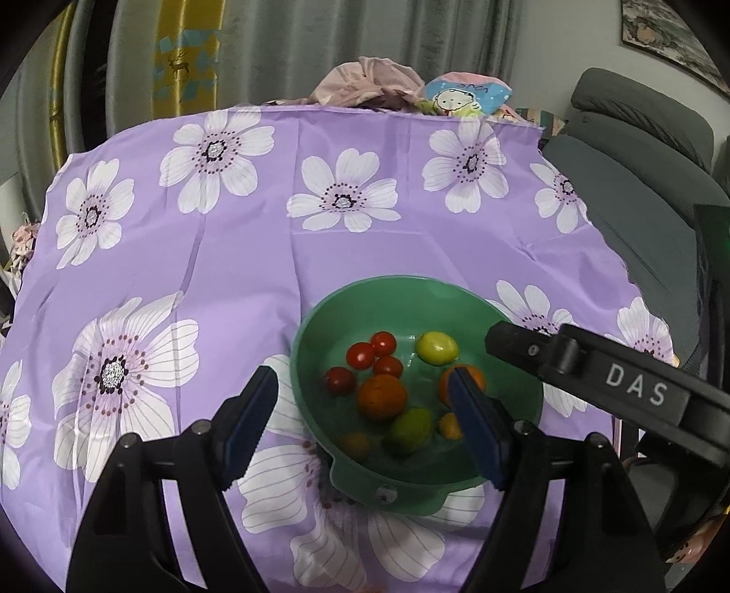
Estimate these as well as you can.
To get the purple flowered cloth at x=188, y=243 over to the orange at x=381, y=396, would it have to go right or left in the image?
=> right
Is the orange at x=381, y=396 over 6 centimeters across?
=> no
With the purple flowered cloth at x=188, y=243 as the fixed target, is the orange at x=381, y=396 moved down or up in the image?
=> up
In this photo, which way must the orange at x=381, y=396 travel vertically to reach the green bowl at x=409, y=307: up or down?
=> up
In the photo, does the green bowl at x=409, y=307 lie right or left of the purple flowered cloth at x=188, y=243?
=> right
